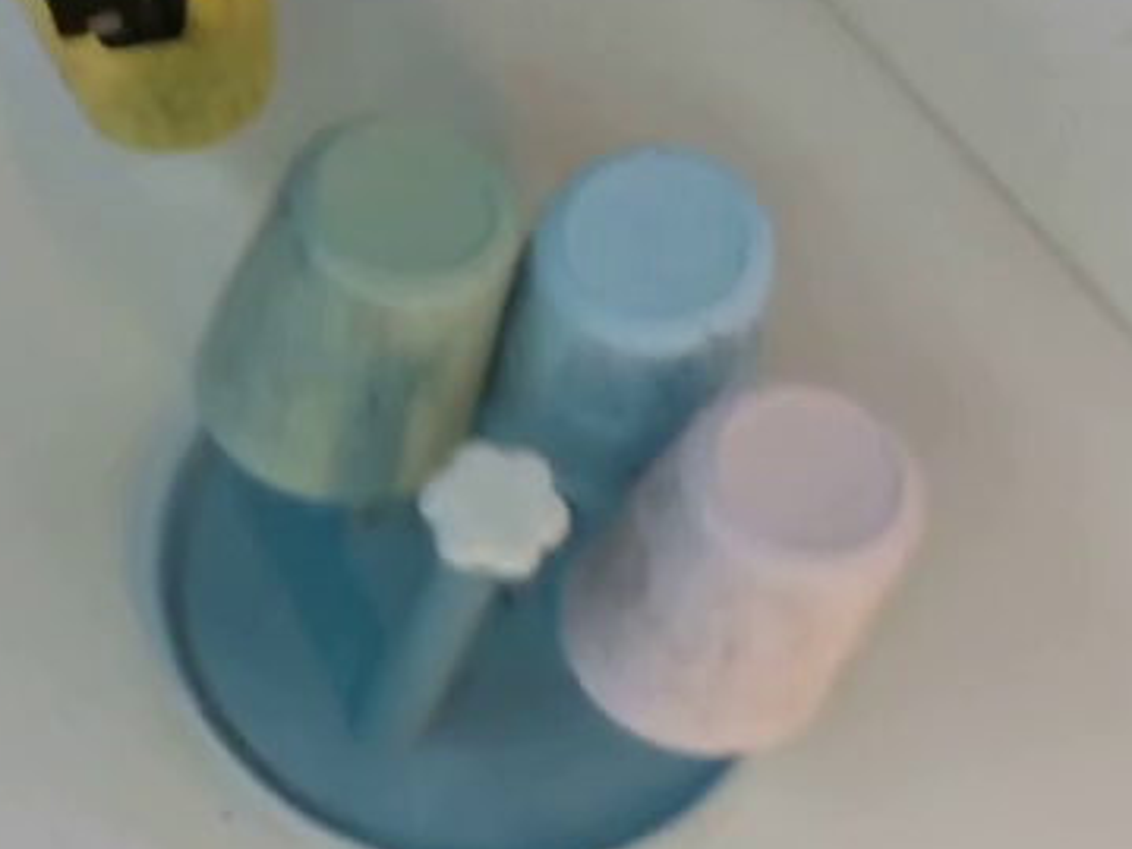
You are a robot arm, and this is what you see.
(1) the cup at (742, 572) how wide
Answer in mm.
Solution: I'd put it at 65 millimetres.
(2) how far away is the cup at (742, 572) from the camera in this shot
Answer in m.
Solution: Looks like 0.432 metres.
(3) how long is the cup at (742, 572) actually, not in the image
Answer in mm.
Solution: It measures roughly 101 millimetres.
